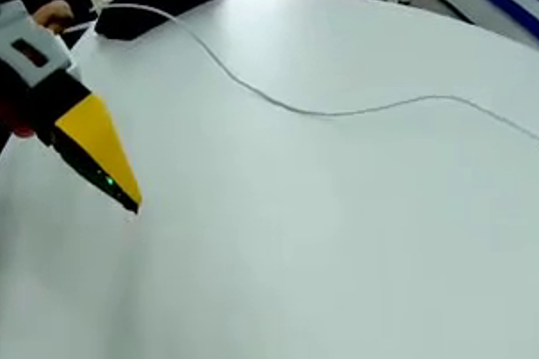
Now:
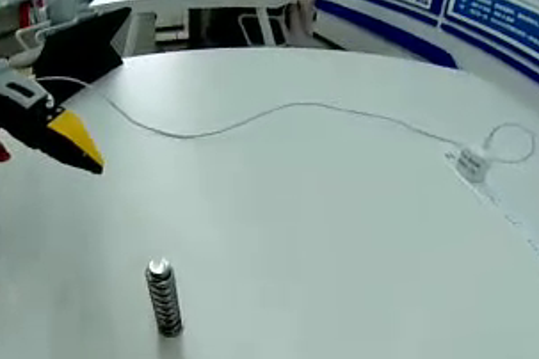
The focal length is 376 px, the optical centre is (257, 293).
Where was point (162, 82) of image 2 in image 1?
[272, 28]
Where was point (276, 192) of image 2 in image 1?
[404, 231]
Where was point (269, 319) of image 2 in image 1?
out of view
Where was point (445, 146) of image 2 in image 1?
out of view
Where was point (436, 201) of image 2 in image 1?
out of view
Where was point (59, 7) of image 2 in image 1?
out of view
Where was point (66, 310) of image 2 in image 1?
out of view
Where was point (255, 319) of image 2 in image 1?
out of view
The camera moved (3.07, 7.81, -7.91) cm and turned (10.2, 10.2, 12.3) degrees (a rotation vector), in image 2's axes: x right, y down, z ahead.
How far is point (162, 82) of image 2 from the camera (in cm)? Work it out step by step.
In image 1: (272, 28)
Lens distortion: too large to triangulate
Depth ≈ 51.0 cm
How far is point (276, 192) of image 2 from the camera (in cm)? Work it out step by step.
In image 1: (404, 231)
Lens distortion: too large to triangulate
Depth ≈ 33.2 cm
